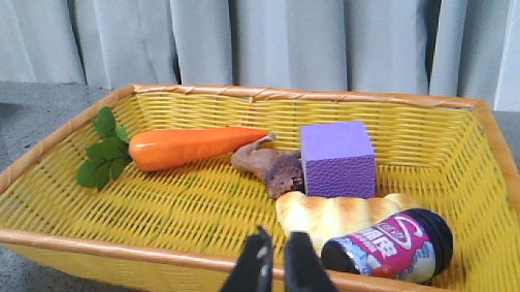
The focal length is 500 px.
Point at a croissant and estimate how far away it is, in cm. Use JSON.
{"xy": [326, 219], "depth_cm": 37.8}
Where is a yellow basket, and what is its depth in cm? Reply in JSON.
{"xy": [166, 232], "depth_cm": 42.9}
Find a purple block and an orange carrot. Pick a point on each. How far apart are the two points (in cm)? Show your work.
Purple block: at (337, 155), depth ≈ 41.9 cm
Orange carrot: at (161, 148), depth ≈ 49.5 cm
Difference across the image ≈ 16.3 cm
Depth difference = 49.5 - 41.9 = 7.6 cm
Distance = sqrt(difference across the image^2 + depth difference^2) = sqrt(16.3^2 + 7.6^2) = 18.0 cm
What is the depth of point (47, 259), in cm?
35.0
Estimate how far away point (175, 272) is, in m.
0.31
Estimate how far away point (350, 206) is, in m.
0.38
